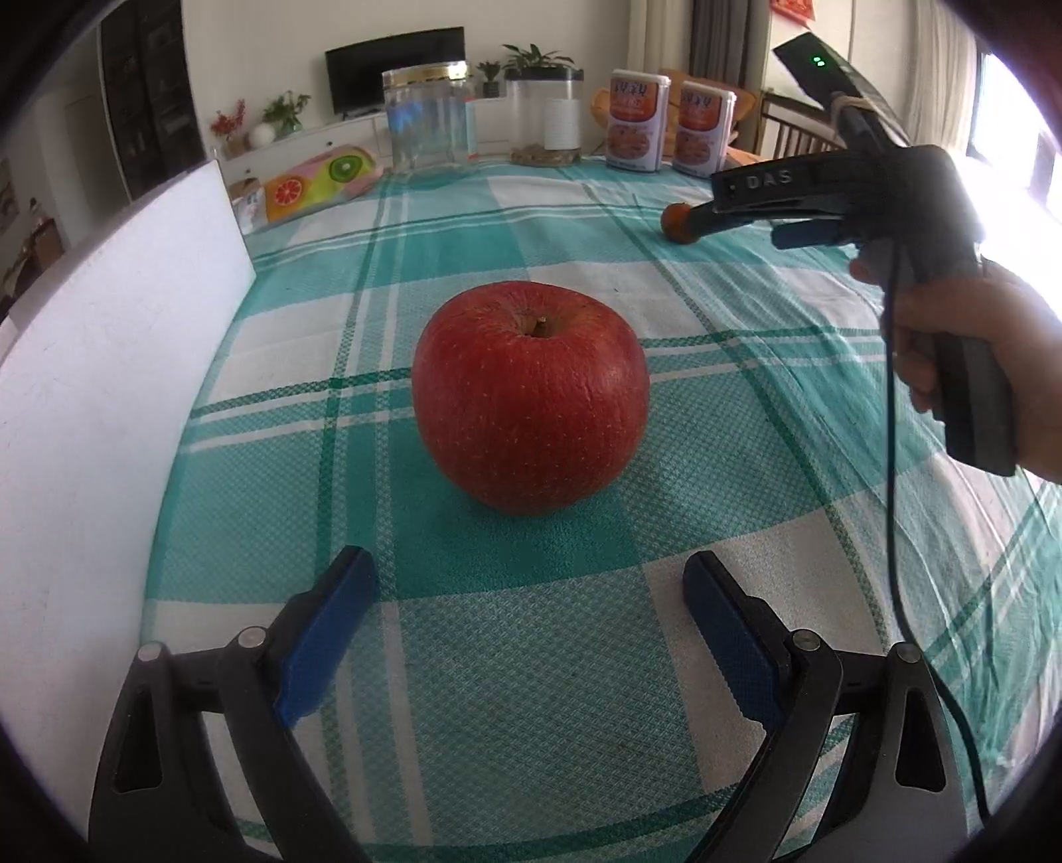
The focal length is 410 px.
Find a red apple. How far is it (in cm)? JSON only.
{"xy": [529, 376], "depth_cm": 9.0}
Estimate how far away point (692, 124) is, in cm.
33.1
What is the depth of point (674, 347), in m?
0.18
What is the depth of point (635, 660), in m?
0.10
